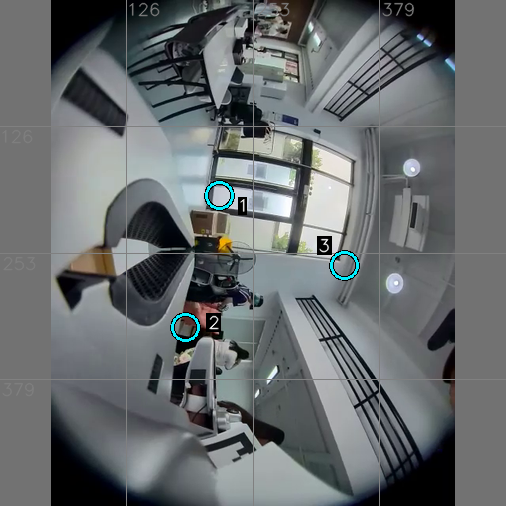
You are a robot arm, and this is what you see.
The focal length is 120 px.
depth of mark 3 roughly 3.49 meters
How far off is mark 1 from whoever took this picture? roughly 3.01 meters
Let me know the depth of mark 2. roughly 2.50 meters
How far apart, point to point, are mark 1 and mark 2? roughly 3.61 meters
